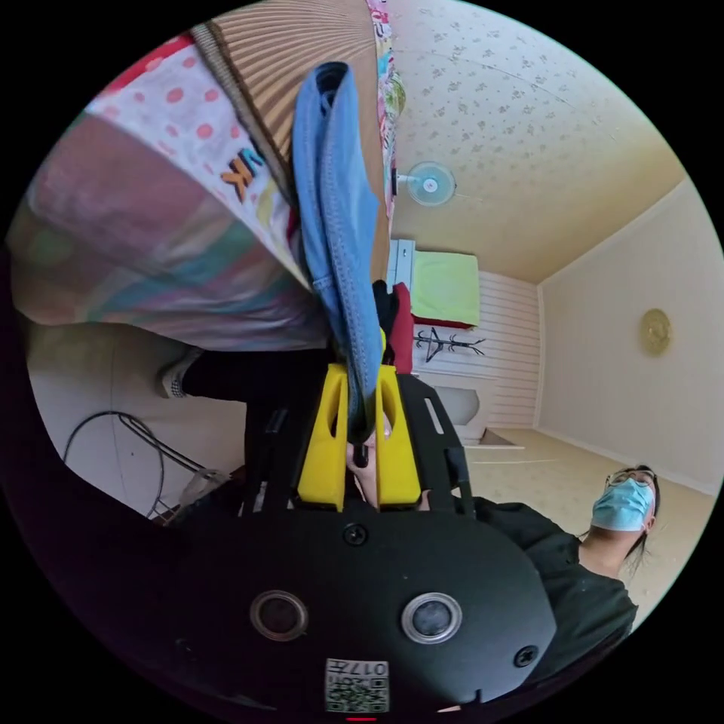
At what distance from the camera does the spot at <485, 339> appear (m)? 2.46 meters or so.
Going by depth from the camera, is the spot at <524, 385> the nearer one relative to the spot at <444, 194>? no
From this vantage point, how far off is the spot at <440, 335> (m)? Depth: 2.41 meters.
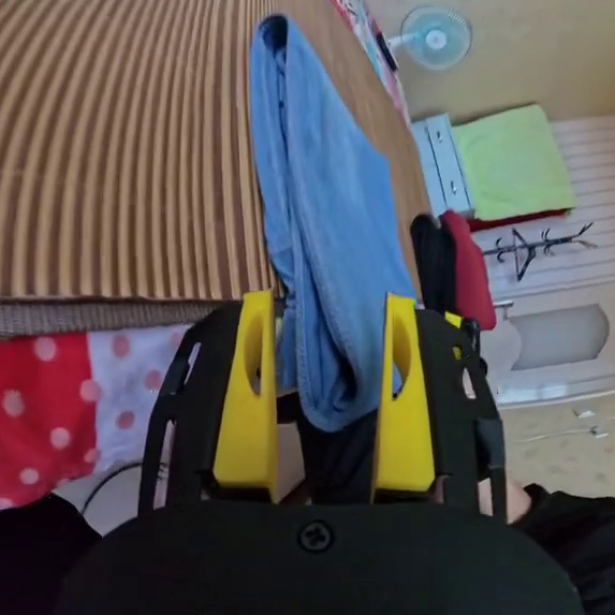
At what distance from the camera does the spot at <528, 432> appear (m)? 1.15 meters or so.
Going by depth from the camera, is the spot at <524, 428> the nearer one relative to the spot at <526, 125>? yes
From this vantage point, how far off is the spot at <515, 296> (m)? Depth: 2.00 meters.
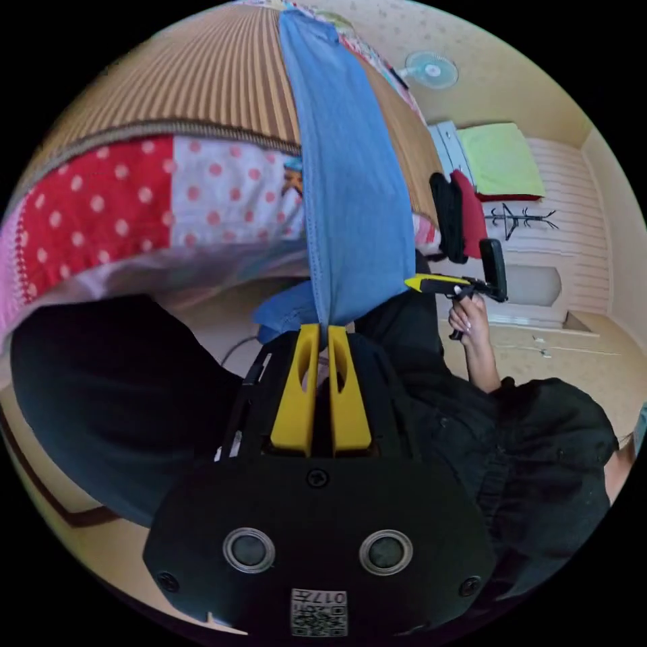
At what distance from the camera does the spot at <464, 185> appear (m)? 0.44 meters or so.
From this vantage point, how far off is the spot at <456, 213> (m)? Depth: 0.51 meters.
